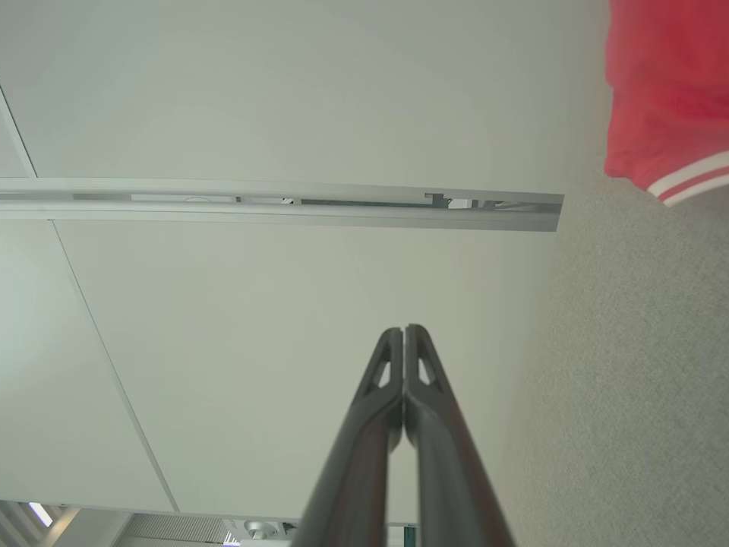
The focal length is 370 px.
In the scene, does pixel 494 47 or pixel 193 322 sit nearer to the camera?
pixel 494 47

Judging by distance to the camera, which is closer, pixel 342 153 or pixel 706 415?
pixel 706 415

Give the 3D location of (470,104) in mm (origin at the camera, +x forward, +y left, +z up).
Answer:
(628, -176, 282)

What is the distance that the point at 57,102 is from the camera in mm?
721

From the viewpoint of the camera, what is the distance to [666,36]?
13.1 centimetres

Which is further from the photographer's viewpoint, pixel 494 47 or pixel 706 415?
pixel 494 47

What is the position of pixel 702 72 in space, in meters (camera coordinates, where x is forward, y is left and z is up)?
(0.120, -0.117, 0.071)

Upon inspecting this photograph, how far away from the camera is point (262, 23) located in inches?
24.53

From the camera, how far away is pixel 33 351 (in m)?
0.990

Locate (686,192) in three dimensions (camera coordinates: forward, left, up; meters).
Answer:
(0.152, -0.141, 0.036)

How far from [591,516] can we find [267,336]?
0.740 m

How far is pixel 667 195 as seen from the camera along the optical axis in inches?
6.29

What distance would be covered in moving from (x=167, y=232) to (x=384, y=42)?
1.804 feet

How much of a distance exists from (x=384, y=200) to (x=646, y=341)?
1.819ft

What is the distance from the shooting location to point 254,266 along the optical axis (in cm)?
80.8

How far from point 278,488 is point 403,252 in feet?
2.757

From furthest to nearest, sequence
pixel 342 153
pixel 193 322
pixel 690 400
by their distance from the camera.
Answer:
1. pixel 193 322
2. pixel 342 153
3. pixel 690 400

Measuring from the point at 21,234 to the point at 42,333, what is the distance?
0.873ft

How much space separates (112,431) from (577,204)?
129.5 cm

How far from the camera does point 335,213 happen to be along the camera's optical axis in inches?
29.18

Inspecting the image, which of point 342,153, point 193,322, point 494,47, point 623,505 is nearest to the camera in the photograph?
point 623,505

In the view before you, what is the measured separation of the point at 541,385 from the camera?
0.378 metres

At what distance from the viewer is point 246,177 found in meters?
0.735
